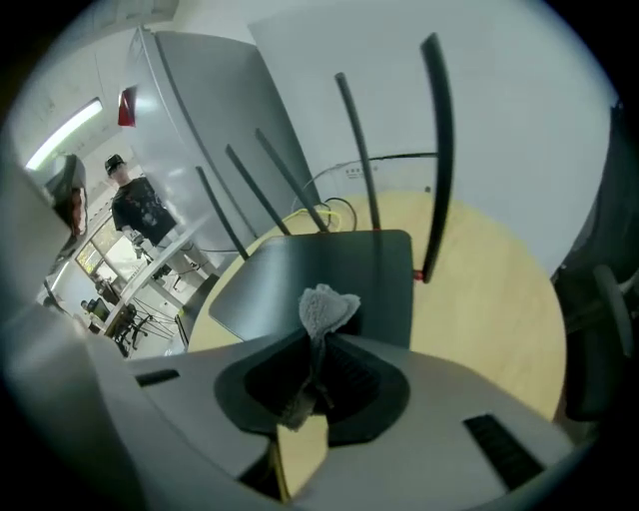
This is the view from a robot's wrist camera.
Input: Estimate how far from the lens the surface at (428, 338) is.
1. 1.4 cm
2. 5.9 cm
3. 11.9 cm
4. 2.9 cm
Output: 3. 11.9 cm
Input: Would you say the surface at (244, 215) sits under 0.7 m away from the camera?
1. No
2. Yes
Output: 2. Yes
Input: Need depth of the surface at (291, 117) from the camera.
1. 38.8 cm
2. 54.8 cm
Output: 1. 38.8 cm
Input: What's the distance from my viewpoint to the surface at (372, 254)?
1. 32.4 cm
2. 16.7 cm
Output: 2. 16.7 cm
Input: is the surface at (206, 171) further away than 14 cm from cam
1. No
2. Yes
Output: 2. Yes
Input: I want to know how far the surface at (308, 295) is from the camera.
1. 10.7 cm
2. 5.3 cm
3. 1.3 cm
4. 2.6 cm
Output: 1. 10.7 cm
